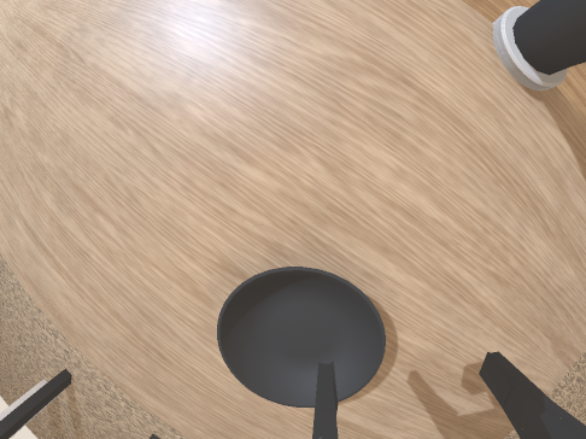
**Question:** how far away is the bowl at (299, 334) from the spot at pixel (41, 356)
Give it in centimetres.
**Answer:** 267.0

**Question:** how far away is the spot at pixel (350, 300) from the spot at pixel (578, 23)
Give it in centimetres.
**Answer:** 28.7

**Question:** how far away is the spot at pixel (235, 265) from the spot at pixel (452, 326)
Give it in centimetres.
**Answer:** 21.7

